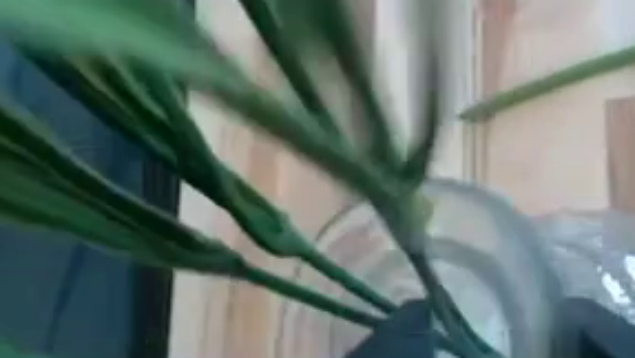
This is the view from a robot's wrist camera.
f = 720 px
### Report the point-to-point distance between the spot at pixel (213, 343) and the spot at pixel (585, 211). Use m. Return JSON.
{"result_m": 0.161}

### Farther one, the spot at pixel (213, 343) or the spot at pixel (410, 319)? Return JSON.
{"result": "spot at pixel (213, 343)"}

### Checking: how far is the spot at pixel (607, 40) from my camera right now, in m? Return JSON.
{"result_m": 0.235}

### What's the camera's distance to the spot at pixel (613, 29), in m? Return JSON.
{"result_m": 0.234}

